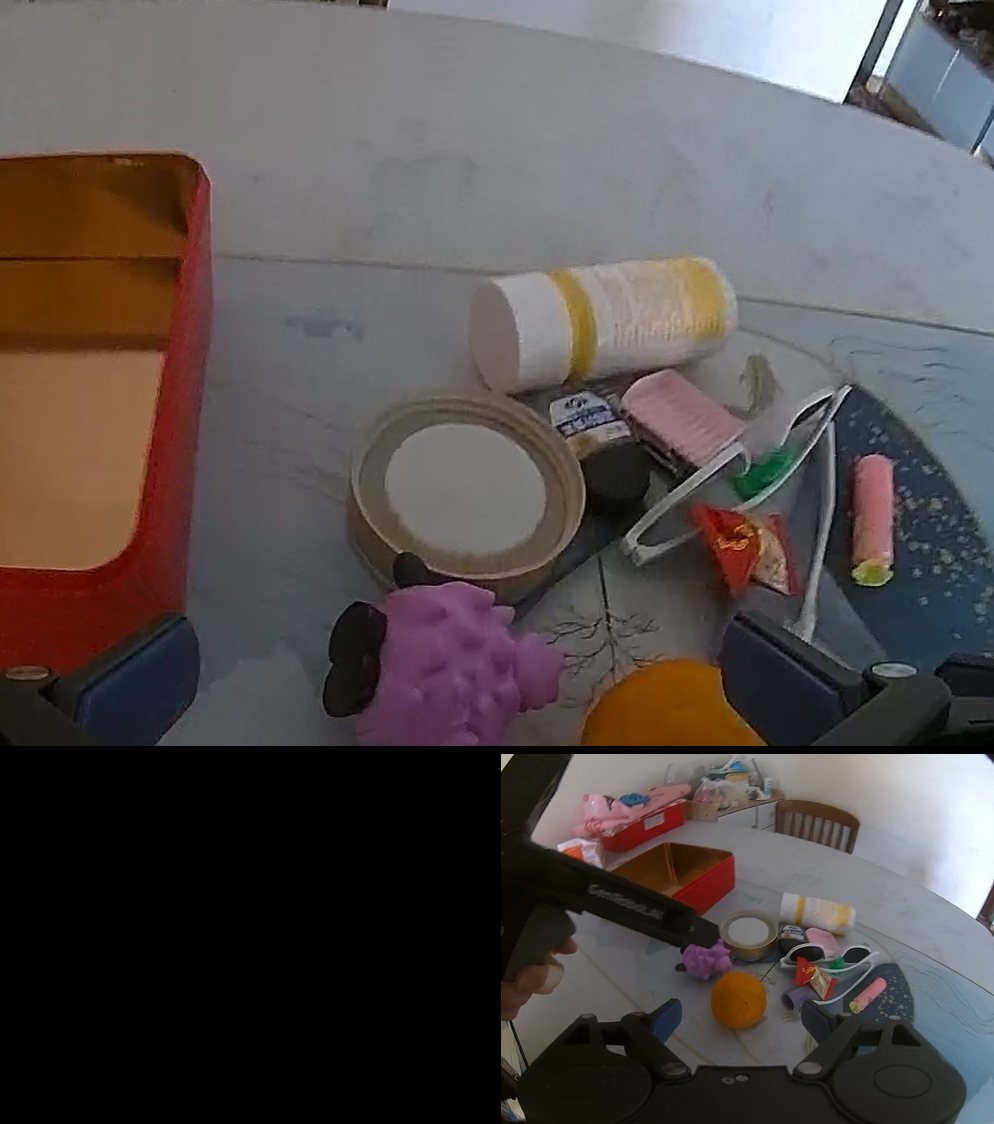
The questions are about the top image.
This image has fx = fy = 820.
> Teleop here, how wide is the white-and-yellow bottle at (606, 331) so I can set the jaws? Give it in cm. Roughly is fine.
4 cm
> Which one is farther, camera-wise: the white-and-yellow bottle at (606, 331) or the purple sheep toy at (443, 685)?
The white-and-yellow bottle
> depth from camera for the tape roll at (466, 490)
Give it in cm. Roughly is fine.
26 cm
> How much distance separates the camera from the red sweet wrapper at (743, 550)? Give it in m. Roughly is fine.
0.26 m
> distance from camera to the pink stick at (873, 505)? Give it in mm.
298 mm
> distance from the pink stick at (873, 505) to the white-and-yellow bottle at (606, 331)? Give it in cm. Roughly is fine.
13 cm
